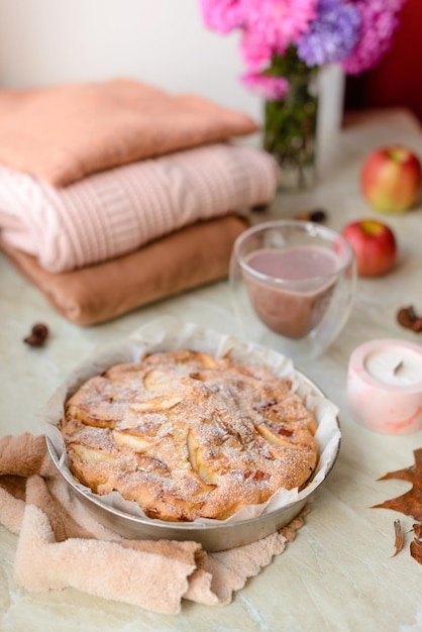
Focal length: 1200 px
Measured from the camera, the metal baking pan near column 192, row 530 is 86.6 cm away.
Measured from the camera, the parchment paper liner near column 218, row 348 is 104.1 cm away.
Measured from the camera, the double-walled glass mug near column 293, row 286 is 105.8 cm away.
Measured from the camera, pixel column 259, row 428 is 93.9 cm away.
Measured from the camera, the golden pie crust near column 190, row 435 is 92.0 cm away.
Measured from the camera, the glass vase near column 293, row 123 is 135.1 cm away.
